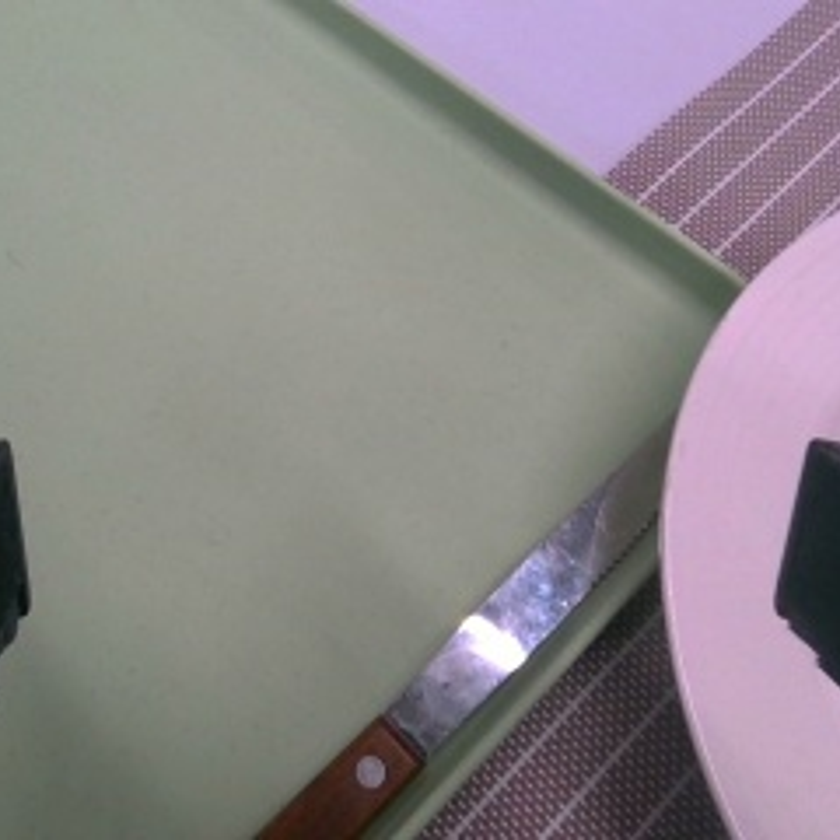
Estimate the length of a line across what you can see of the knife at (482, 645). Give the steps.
Physical size: about 1.5 cm
Endpoints: (460, 624), (510, 673)
Size in pixels = sqrt((510 - 460)^2 + (673 - 624)^2) = 70 px
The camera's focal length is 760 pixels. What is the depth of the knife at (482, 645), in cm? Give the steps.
Depth = focal length * physical size / size in pixels = 760 * 1.5 / 70 = 16.3 cm
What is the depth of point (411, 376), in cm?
19.8
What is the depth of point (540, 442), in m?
0.19
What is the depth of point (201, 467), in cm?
19.1
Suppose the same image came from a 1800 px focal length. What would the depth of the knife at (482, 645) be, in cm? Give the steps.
Depth = focal length * physical size / size in pixels = 1800 * 1.5 / 70 = 38.6 cm
